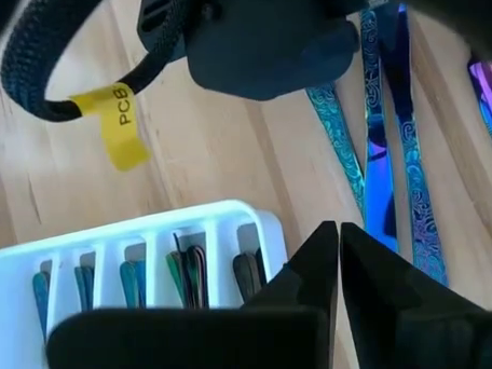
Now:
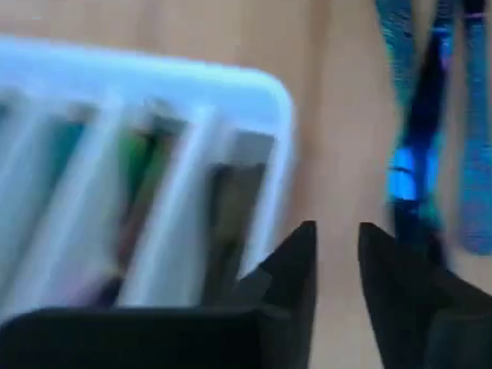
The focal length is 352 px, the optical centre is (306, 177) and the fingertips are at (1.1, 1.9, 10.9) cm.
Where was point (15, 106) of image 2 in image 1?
[94, 264]
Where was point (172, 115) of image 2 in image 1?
[194, 232]
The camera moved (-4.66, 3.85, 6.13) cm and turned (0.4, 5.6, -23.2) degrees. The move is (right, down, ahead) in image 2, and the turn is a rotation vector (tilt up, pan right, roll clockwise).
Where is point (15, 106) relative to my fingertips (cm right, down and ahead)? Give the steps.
In image 1: (94, 264)
Lens distortion: small
Corrected for the turn = (94, 264) rotated by (-0.4, -5.6, 23.2) degrees = (25, 168)
Parallax in y = 168 - 106 = 62 px
Pixels from centre = 168 - 177 = -9 px
Depth = (focal length * move down - pixels from centre * move ahead) / parallax = (352 * 3.85 - (-9) * 6.13) / 62 = (1355.2 - (-55.17)) / 62 = 1410.37 / 62 = 22.7 cm
Right of the camera ≈ -19.0 cm
Down from the camera ≈ -4.7 cm
Offset = (right, down, depth) - fingertips = (-19.0, -4.7, 22.7) - (1.1, 1.9, 10.9) = (-20.1, -6.6, 11.8) cm
Between the fingers? no
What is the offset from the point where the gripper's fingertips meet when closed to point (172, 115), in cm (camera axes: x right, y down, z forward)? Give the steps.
In image 1: (194, 232)
Lens distortion: small
Corrected for the turn = (194, 232) rotated by (-0.4, -5.6, 23.2) degrees = (142, 179)
Parallax in y = 179 - 115 = 64 px
Pixels from centre = 179 - 177 = 2 px
Depth = (focal length * move down - pixels from centre * move ahead) / parallax = (352 * 3.85 - 2 * 6.13) / 64 = (1355.2 - 12.26) / 64 = 1342.94 / 64 = 21.0 cm
Right of the camera = (x - centre x) * depth / focal length = (172 - 306) * 21.0 / 352 = -8.0 cm
Down from the camera = (y - centre y) * depth / focal length = (115 - 177) * 21.0 / 352 = -3.7 cm
Offset = (right, down, depth) - fingertips = (-8.0, -3.7, 21.0) - (1.1, 1.9, 10.9) = (-9.1, -5.6, 10.1) cm
Between the fingers? no
